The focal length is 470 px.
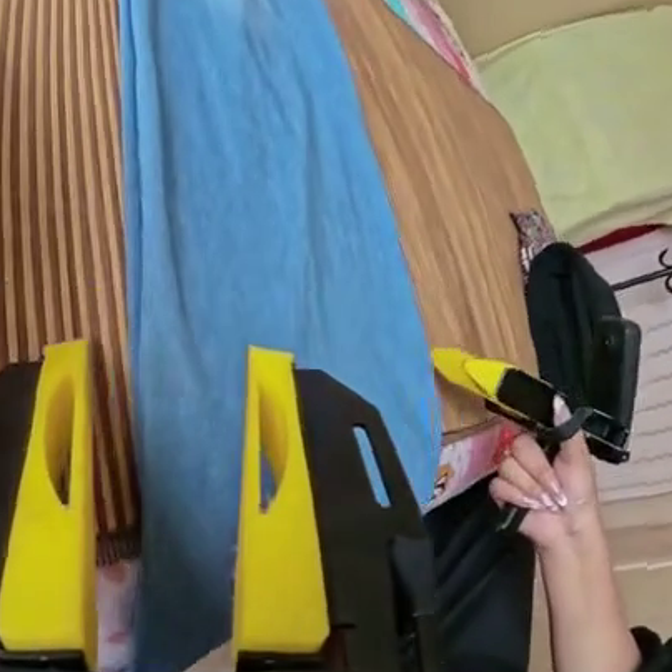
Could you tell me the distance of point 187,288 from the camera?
20.5 cm

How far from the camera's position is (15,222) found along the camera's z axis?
154 millimetres

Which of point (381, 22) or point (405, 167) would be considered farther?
point (381, 22)

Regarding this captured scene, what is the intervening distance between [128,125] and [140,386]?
0.137 m

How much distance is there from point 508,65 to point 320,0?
6.092 feet

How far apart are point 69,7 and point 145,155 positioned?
12.4cm

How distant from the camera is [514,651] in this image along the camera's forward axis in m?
0.495

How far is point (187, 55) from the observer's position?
271 mm

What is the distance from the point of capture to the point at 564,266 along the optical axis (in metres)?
0.868

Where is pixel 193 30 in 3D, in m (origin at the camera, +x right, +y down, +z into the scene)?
(-0.085, -0.220, 0.288)

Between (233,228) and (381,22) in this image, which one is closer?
(233,228)

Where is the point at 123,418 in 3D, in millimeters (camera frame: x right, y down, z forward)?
(-83, 33, 171)

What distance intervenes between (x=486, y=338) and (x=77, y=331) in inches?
21.01

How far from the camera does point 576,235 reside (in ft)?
6.485

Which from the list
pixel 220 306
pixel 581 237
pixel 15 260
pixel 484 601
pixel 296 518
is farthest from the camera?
pixel 581 237

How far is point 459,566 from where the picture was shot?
0.578 m

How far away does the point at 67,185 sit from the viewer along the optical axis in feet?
0.588

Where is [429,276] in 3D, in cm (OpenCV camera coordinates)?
(10.1, -6.1, 50.7)

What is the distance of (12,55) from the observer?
169mm

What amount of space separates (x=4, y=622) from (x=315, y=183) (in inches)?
13.01

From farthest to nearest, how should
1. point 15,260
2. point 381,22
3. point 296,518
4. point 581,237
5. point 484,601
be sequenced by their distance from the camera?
point 581,237, point 381,22, point 484,601, point 15,260, point 296,518

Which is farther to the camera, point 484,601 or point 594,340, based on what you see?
point 594,340

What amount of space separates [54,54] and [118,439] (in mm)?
204
